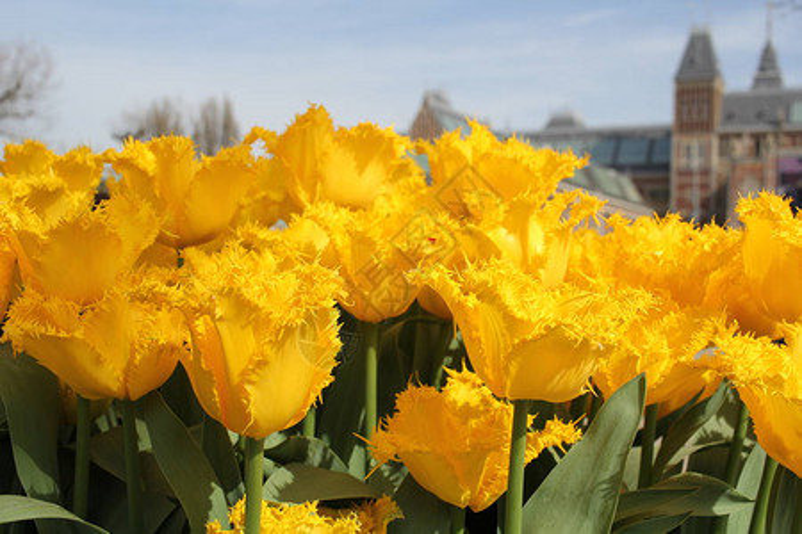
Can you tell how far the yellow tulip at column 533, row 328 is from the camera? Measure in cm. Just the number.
49.2
